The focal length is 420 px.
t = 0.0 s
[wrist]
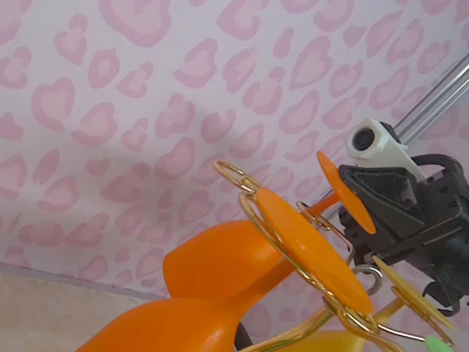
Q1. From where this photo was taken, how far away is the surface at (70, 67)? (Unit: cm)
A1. ~48.3 centimeters

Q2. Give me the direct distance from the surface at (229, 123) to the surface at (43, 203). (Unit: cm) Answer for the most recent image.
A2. ~30.8 centimeters

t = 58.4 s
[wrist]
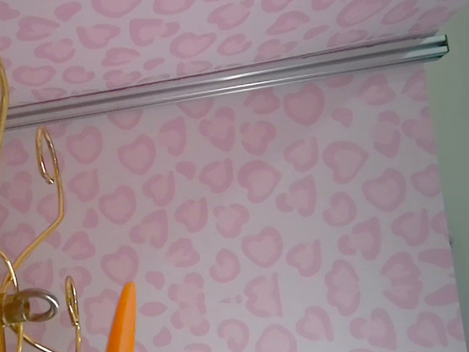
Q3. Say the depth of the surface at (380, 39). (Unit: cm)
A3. ~89.9 centimeters

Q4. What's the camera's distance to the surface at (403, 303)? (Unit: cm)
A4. ~86.2 centimeters

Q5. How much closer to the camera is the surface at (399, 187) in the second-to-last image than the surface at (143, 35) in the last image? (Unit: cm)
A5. 21.4 centimeters

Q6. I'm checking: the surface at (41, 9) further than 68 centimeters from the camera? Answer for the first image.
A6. no

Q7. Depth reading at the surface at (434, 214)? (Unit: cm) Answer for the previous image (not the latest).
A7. ~43.6 centimeters

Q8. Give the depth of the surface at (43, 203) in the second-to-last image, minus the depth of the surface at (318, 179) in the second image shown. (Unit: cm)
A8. -31.6 centimeters

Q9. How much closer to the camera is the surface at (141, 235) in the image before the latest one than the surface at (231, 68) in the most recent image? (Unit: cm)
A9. 12.4 centimeters

